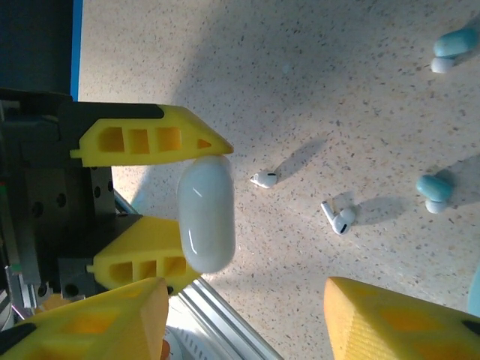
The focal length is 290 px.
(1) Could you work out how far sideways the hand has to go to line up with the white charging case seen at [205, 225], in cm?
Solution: Laterally, the white charging case seen at [205, 225] lies away from the gripper tips by 1.5 centimeters to the left.
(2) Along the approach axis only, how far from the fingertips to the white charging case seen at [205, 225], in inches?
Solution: For the fingertips to be even with the white charging case seen at [205, 225], the arm must advance 0.9 inches.
